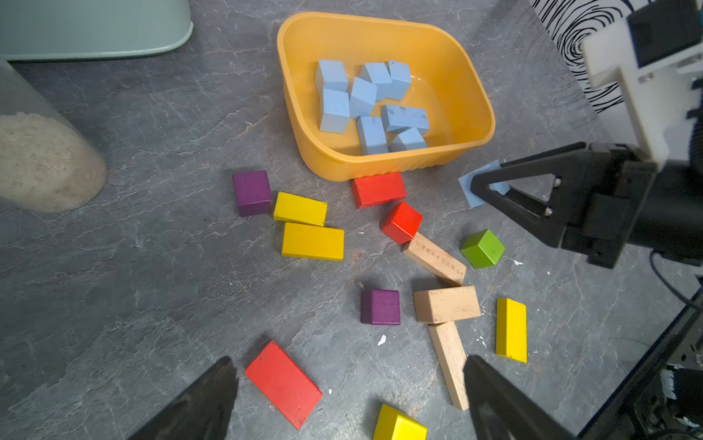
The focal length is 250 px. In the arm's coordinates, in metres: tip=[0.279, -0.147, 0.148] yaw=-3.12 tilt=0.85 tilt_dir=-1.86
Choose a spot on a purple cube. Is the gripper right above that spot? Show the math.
Purple cube: at (379, 301)
Where the gripper would land: (298, 332)
Error right in the image: about 0.069 m
Error up in the image: about 0.025 m
Image right, in the arm's axes = (cos(yaw), sin(yaw)) = (cos(-3.12), sin(-3.12)) = (-1.000, -0.022)
Image up, in the arm's axes = (-sin(yaw), cos(yaw)) = (0.022, -1.000)
Move = error right * image right + error up * image up = 0.069 * (-1.000, -0.022) + 0.025 * (0.022, -1.000) = (-0.068, -0.027) m
Target = tip + move = (0.279, -0.147) + (-0.068, -0.027) = (0.211, -0.174) m
Distance to move = sqrt((-0.068)^2 + (-0.027)^2) = 0.073 m
Lined up (within 0.02 m)? 0.073 >= 0.02, so no
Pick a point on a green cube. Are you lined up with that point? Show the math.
Green cube: at (482, 249)
Where the gripper would land: (298, 332)
Error right in the image: about 0.200 m
Error up in the image: about 0.079 m
Image right, in the arm's axes = (cos(yaw), sin(yaw)) = (cos(-3.12), sin(-3.12)) = (-1.000, -0.022)
Image up, in the arm's axes = (-sin(yaw), cos(yaw)) = (0.022, -1.000)
Move = error right * image right + error up * image up = 0.200 * (-1.000, -0.022) + 0.079 * (0.022, -1.000) = (-0.198, -0.083) m
Target = tip + move = (0.279, -0.147) + (-0.198, -0.083) = (0.081, -0.230) m
Distance to move = sqrt((-0.198)^2 + (-0.083)^2) = 0.215 m
Lined up (within 0.02 m)? 0.215 >= 0.02, so no
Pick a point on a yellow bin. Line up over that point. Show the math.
Yellow bin: at (352, 40)
Where the gripper would land: (298, 332)
Error right in the image: about 0.037 m
Error up in the image: about 0.296 m
Image right, in the arm's axes = (cos(yaw), sin(yaw)) = (cos(-3.12), sin(-3.12)) = (-1.000, -0.022)
Image up, in the arm's axes = (-sin(yaw), cos(yaw)) = (0.022, -1.000)
Move = error right * image right + error up * image up = 0.037 * (-1.000, -0.022) + 0.296 * (0.022, -1.000) = (-0.030, -0.297) m
Target = tip + move = (0.279, -0.147) + (-0.030, -0.297) = (0.249, -0.444) m
Distance to move = sqrt((-0.030)^2 + (-0.297)^2) = 0.299 m
Lined up before moving (within 0.02 m)? 0.299 >= 0.02, so no
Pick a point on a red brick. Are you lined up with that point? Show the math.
Red brick: at (276, 376)
Where the gripper would land: (298, 332)
Error right in the image: about -0.017 m
Error up in the image: about -0.030 m
Image right, in the arm's axes = (cos(yaw), sin(yaw)) = (cos(-3.12), sin(-3.12)) = (-1.000, -0.022)
Image up, in the arm's axes = (-sin(yaw), cos(yaw)) = (0.022, -1.000)
Move = error right * image right + error up * image up = -0.017 * (-1.000, -0.022) + (-0.030) * (0.022, -1.000) = (0.016, 0.030) m
Target = tip + move = (0.279, -0.147) + (0.016, 0.030) = (0.295, -0.117) m
Distance to move = sqrt(0.016^2 + 0.030^2) = 0.034 m
Lined up (within 0.02 m)? 0.034 >= 0.02, so no
